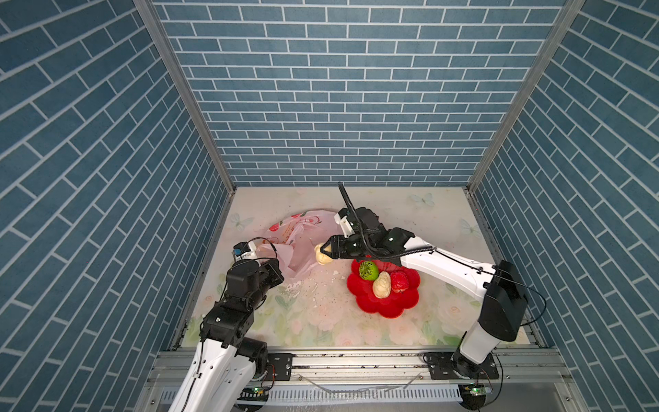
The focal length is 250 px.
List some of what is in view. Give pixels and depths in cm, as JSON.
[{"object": "aluminium base rail", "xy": [548, 381], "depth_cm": 75.1}, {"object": "white cable duct", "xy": [434, 391], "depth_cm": 71.8}]
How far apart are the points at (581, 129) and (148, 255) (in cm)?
127.4
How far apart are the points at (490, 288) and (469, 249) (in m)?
0.639
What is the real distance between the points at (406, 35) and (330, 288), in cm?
86.6
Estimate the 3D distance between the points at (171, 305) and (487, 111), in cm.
132.5
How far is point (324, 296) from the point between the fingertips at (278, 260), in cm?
23.6
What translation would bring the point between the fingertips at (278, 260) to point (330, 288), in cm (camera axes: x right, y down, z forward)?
15.1, 13.1, 14.9
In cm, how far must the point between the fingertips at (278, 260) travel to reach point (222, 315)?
26.0
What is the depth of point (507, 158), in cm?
101.5
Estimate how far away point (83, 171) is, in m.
0.546
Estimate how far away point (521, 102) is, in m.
0.925
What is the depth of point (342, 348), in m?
0.800
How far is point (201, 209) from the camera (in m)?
1.025
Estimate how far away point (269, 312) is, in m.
0.859
